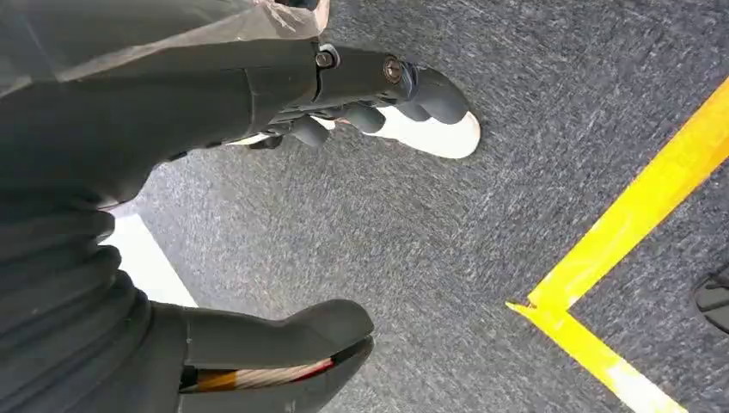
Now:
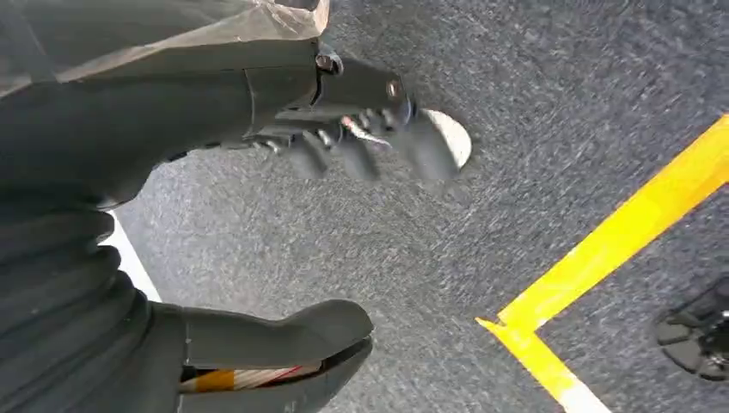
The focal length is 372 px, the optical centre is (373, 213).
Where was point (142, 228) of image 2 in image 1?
[179, 249]
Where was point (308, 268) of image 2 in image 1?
[336, 270]
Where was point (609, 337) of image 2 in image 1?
[647, 309]
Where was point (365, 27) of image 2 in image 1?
[363, 27]
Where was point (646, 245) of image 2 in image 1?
[674, 209]
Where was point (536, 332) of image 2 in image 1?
[569, 311]
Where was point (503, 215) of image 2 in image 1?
[521, 195]
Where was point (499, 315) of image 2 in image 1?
[529, 297]
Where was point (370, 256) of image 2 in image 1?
[393, 252]
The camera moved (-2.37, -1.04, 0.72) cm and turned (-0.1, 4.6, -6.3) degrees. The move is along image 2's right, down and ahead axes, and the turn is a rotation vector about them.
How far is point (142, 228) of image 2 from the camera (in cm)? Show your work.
Same point in image 1: (179, 249)
Lens distortion: small
With the camera's turn undone = (179, 249) rotated by (0.1, -4.6, 6.3) degrees = (136, 226)
Parallax in x = 136 - 142 = -6 px, too small to triangulate
Estimated depth ≈ 147.1 cm
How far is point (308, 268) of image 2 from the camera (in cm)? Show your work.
Same point in image 1: (336, 270)
Lens distortion: small
With the camera's turn undone = (336, 270) rotated by (0.1, -4.6, 6.3) degrees = (299, 264)
Parallax in x = 299 - 308 = -9 px, too small to triangulate
Estimated depth ≈ 96.2 cm
